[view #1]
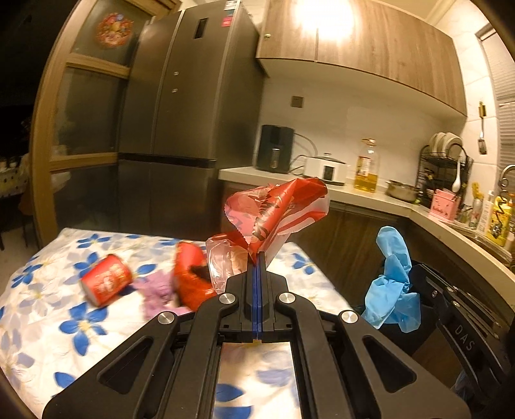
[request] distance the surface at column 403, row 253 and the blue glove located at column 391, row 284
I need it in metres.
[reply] Around 0.043 m.
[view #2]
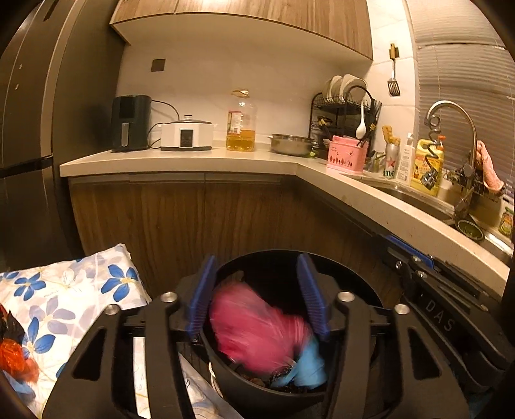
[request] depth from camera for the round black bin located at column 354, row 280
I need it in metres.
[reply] Around 0.252 m.
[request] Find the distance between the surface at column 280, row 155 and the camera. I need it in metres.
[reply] Around 1.004 m.
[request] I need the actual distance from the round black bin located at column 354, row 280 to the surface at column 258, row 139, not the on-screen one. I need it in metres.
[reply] Around 1.113 m.
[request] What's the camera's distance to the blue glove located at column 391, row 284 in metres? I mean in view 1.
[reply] Around 0.129 m.
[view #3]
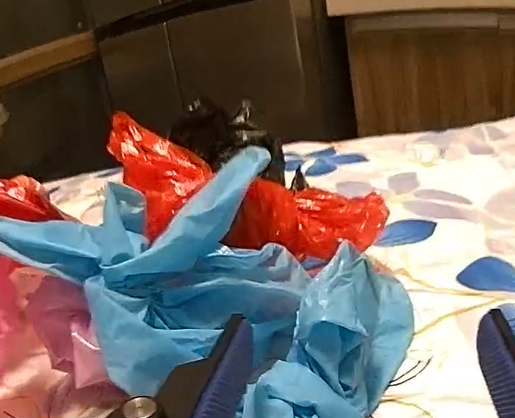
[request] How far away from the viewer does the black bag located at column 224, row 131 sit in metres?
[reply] Around 0.238 m.
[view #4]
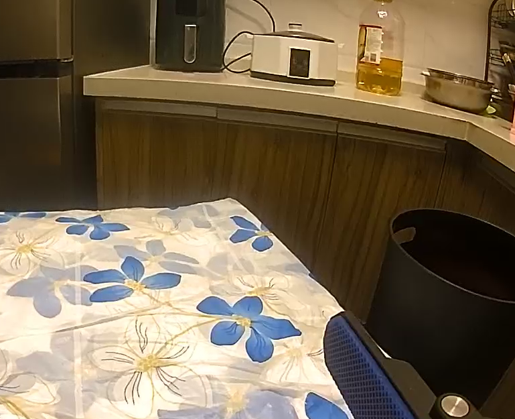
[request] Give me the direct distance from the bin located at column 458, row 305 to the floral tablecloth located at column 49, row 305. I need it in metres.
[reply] Around 0.394 m.
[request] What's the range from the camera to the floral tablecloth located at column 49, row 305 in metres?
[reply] Around 0.351 m.
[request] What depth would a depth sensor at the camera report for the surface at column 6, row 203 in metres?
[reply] Around 0.955 m.
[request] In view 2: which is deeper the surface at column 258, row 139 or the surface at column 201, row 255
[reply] The surface at column 258, row 139.
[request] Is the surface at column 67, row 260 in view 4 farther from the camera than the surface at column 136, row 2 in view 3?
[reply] No.
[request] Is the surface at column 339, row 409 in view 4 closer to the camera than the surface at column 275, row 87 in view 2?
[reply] Yes.
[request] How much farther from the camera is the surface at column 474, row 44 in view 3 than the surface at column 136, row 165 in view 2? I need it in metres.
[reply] 0.114 m.
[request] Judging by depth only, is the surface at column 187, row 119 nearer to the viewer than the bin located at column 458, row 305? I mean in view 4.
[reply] No.
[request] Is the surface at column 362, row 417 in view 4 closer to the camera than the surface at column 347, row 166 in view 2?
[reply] Yes.
